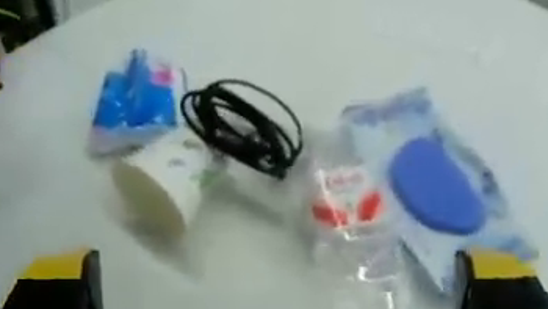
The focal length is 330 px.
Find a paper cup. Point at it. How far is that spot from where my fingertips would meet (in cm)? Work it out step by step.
Where the fingertips would meet: at (302, 245), depth ≈ 12.8 cm
Paper cup: at (163, 182), depth ≈ 20.1 cm
Ahead = object depth - fingertip depth = 20.1 - 12.8 = 7.3 cm
Right of the fingertips ≈ -8.2 cm
Down from the fingertips ≈ -0.9 cm
Straight-line distance = √(ahead² + right² + down²) = √(7.3² + (-8.2)² + (-0.9)²) = 11.0 cm
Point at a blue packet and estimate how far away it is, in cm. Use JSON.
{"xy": [130, 99], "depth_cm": 32.5}
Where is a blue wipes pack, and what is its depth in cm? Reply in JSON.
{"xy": [432, 190], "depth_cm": 25.3}
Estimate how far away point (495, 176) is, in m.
0.267
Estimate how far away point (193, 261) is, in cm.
21.9
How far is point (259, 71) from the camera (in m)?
0.411
